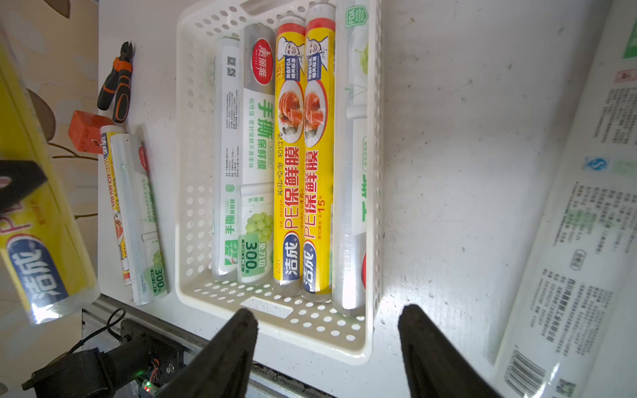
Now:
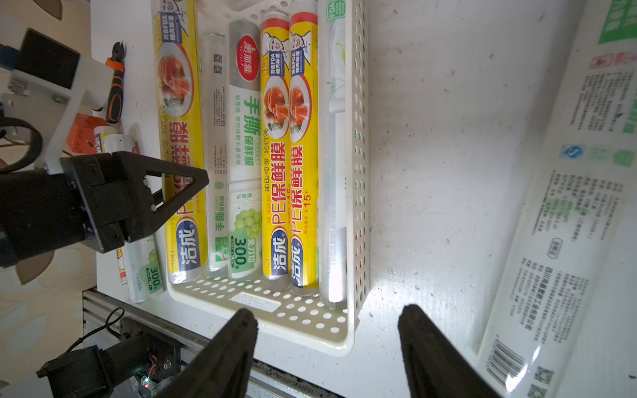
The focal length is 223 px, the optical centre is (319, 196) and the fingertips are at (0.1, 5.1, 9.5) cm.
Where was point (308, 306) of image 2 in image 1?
[321, 313]
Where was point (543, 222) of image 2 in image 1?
[565, 233]
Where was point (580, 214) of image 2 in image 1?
[604, 226]
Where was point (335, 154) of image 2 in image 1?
[353, 160]
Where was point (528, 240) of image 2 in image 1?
[549, 251]
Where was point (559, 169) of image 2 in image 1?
[582, 181]
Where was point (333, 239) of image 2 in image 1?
[349, 245]
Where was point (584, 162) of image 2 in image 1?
[608, 175]
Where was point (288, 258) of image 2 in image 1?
[300, 264]
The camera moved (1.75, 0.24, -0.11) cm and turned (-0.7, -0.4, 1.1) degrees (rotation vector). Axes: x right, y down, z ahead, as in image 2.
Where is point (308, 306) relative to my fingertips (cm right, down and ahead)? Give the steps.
Same point in image 1: (321, 313)
Lens distortion: small
Corrected for the turn = (321, 313) rotated by (0.7, 0.4, -1.1) degrees = (325, 309)
Shift in x = 325 - 308 = 17 px
Pixels from centre = 325 - 319 = 6 px
Depth = (focal length × move right - pixels from centre × move ahead) / shift = (223 × 1.75 - 6 × (-0.11)) / 17 = (390.25 - (-0.66)) / 17 = 390.91 / 17 = 23.0 cm
Right of the camera ≈ -1.2 cm
Down from the camera ≈ 10.6 cm
Offset = (right, down, depth) - fingertips = (-1.2, 10.6, 23.0) - (0.1, 5.1, 9.5) = (-1.3, 5.5, 13.5) cm
Is that point where the fingertips would close? no
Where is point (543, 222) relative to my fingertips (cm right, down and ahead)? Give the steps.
Same point in image 1: (565, 233)
Lens distortion: small
Corrected for the turn = (565, 233) rotated by (0.7, 0.4, -1.1) degrees = (569, 226)
Shift in x = 569 - 543 = 26 px
Pixels from centre = 569 - 319 = 250 px
Depth = (focal length × move right - pixels from centre × move ahead) / shift = (223 × 1.75 - 250 × (-0.11)) / 26 = (390.25 - (-27.5)) / 26 = 417.75 / 26 = 16.1 cm
Right of the camera ≈ 16.1 cm
Down from the camera ≈ 1.7 cm
Offset = (right, down, depth) - fingertips = (16.1, 1.7, 16.1) - (0.1, 5.1, 9.5) = (16.0, -3.4, 6.6) cm
Is that point where the fingertips would close? no
